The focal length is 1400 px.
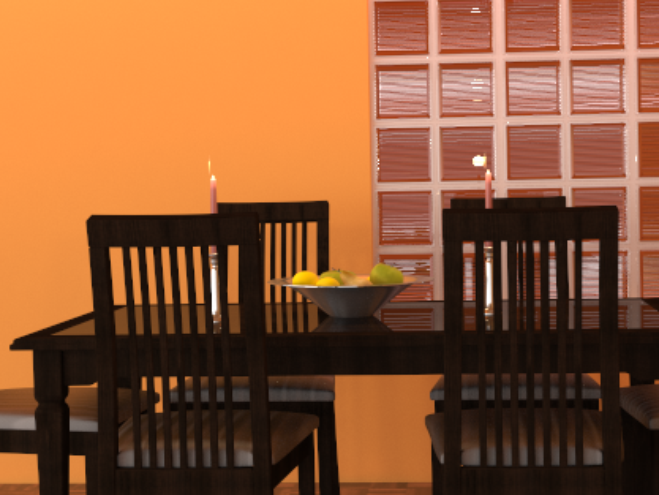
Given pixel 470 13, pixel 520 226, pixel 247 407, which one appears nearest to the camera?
pixel 520 226

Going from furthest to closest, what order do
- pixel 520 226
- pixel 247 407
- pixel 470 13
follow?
pixel 470 13 → pixel 247 407 → pixel 520 226

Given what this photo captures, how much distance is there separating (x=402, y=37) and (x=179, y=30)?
625mm

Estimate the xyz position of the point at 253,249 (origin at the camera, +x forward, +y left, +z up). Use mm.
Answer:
(2268, 122, -2)

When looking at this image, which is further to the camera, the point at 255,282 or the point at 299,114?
the point at 299,114

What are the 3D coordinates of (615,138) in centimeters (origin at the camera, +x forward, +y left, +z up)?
(385, -79, 30)

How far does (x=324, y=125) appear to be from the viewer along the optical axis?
3907 millimetres

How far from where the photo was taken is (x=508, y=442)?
2318 mm

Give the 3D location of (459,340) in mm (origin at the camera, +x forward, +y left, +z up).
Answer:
(2272, -211, -151)

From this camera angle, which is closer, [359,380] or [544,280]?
[544,280]

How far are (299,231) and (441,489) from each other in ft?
4.58

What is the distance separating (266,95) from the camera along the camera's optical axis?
3.92 metres

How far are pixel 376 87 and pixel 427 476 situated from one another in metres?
1.10

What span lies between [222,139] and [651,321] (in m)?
1.68

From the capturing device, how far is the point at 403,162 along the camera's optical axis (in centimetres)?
391

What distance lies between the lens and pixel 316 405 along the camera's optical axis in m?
3.04

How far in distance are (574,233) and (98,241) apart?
0.77 m

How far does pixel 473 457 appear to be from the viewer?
90.9 inches

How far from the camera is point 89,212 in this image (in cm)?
398

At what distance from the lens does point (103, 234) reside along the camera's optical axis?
2280mm

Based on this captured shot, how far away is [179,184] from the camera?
156 inches

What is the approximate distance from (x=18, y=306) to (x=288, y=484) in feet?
3.03
